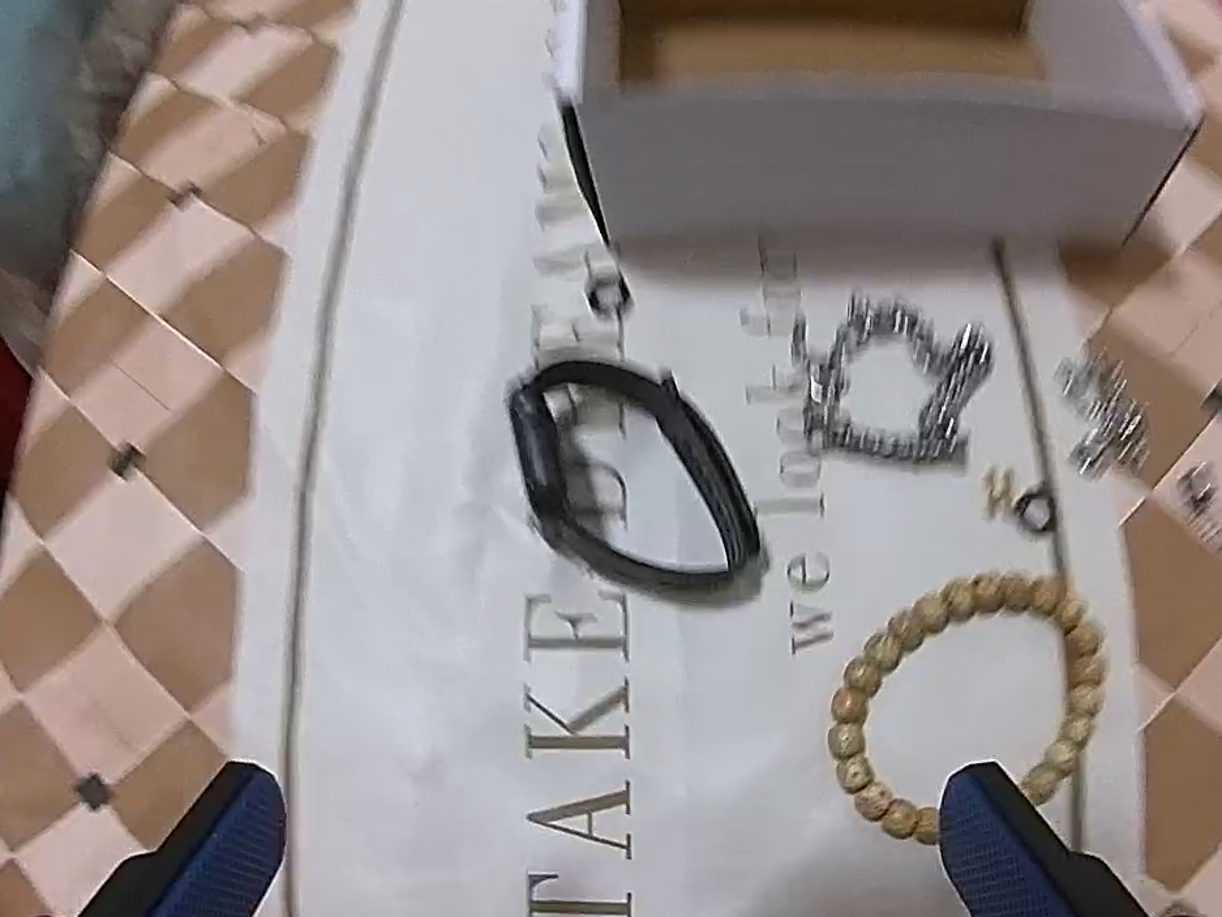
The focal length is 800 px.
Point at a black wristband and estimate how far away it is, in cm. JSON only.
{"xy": [539, 453], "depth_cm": 19.8}
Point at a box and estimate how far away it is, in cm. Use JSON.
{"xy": [771, 58], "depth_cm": 25.7}
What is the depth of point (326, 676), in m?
0.22
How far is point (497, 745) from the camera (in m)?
0.21
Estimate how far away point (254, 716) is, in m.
0.22
